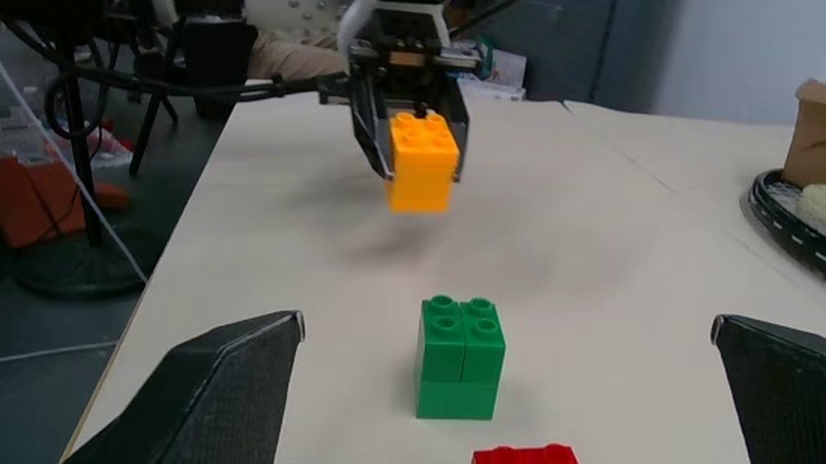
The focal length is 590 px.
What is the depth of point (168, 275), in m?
0.305
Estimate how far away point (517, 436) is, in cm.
23.4
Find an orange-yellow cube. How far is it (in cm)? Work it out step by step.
Position in the image: (425, 146)
Edges: (421, 211), (426, 118)
Size in the image = √((426 - 421)² + (211 - 118)²) = 93 px
Physical size ≈ 5.0 cm
Distance from the camera = focal length · physical size / size in the image = 590 · 5.0 / 93 = 31.7 cm
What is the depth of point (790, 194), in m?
0.548
